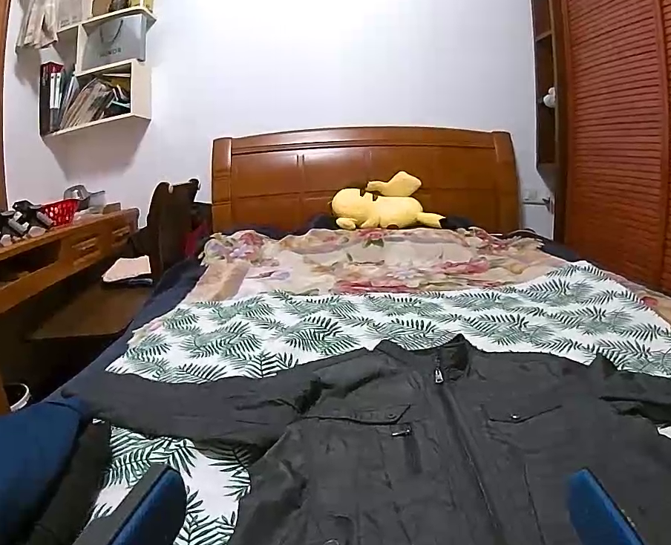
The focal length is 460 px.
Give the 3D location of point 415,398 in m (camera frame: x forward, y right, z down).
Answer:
(0.582, 0.105, 0.165)

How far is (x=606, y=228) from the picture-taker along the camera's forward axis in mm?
1359

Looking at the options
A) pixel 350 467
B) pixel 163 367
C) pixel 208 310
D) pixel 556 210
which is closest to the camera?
pixel 350 467

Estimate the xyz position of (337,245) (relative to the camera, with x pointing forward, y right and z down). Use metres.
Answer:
(1.628, 0.006, -0.096)

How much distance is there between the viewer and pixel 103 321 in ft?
4.114

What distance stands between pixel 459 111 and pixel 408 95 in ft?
0.779

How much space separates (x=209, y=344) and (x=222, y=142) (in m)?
1.347

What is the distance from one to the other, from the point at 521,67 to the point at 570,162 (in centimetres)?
62.7

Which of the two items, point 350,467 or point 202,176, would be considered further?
point 202,176

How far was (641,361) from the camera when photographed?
644 mm

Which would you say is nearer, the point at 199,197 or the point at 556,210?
the point at 556,210

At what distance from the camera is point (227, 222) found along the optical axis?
1.923 meters

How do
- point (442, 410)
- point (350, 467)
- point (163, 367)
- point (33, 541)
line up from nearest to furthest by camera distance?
1. point (33, 541)
2. point (350, 467)
3. point (442, 410)
4. point (163, 367)

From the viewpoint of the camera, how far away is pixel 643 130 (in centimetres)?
110.4

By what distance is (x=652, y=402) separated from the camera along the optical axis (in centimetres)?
49.9

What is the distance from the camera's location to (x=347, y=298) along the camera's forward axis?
1078mm

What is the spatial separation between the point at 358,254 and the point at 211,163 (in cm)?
87.8

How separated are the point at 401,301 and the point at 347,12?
151.3 centimetres

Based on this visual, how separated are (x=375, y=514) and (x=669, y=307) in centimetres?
82.3

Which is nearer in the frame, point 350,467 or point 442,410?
point 350,467

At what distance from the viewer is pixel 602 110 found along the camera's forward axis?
133.2cm

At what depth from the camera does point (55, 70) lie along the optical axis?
1669 millimetres

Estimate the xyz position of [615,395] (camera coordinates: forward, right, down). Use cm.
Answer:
(52.8, 38.5, 15.8)
